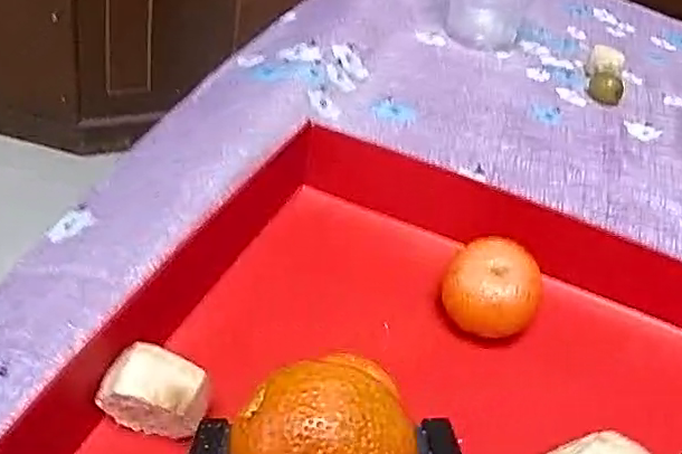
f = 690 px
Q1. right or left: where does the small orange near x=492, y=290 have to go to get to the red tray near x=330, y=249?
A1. left

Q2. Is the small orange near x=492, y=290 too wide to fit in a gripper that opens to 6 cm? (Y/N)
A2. N

